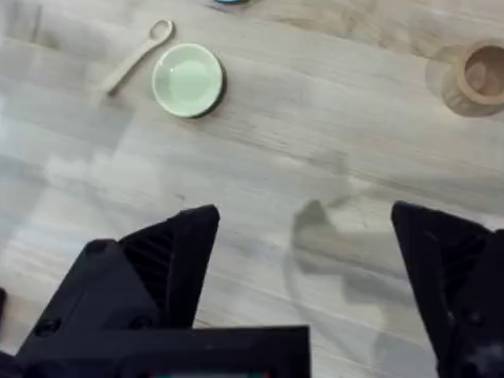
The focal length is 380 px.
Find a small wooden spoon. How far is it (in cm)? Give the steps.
Pixel: (155, 40)
Edge pixels: (102, 91), (171, 22)
Size in pixels = sqrt((171 - 102)^2 + (91 - 22)^2) = 98 px
Real size ≈ 11.1 cm
Depth = focal length * real size / size in pixels = 380 * 11.1 / 98 = 43.0 cm
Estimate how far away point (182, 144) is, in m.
0.427
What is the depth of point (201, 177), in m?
0.424
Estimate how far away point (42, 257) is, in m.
0.449
